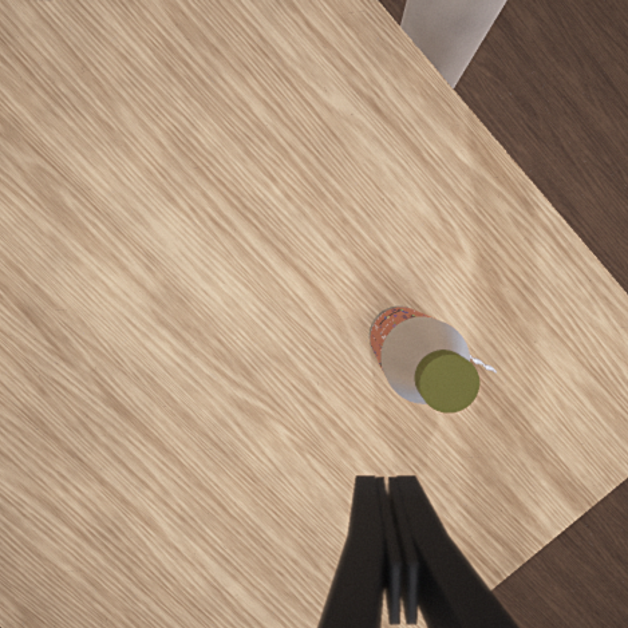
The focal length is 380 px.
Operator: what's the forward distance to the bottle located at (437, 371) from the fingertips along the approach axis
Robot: about 105 millimetres
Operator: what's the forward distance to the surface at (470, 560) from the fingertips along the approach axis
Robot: about 264 millimetres
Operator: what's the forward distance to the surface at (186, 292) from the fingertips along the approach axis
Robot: about 265 millimetres
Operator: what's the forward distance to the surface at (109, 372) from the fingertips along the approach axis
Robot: about 263 millimetres
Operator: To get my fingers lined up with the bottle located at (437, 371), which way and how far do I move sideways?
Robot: right by 37 millimetres
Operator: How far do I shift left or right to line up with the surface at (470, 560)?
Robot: right by 117 millimetres
